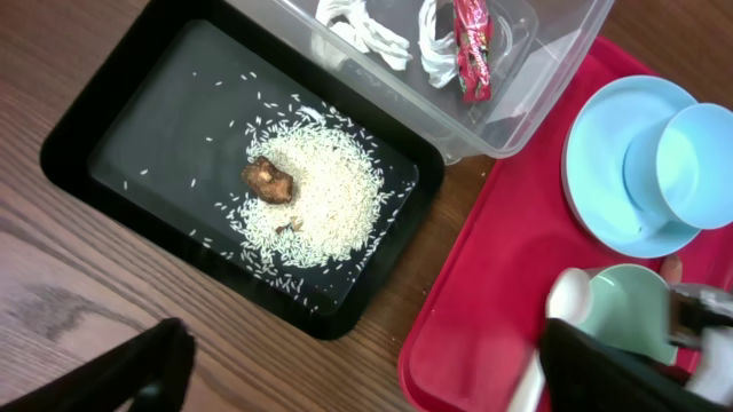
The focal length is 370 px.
Compute the lateral displacement of the black tray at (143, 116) from the center of the fingertips. Roughly is fine. Tell me briefly.
Answer: About 0.19m to the left, I think.
How far are the gripper fingertips from the red snack wrapper? Roughly is fine. Tell me briefly.
Answer: Distance is 0.32m.
How far past the fingertips, in the pointing direction, is the black tray? Roughly is fine. Tell me briefly.
Answer: About 0.24m.
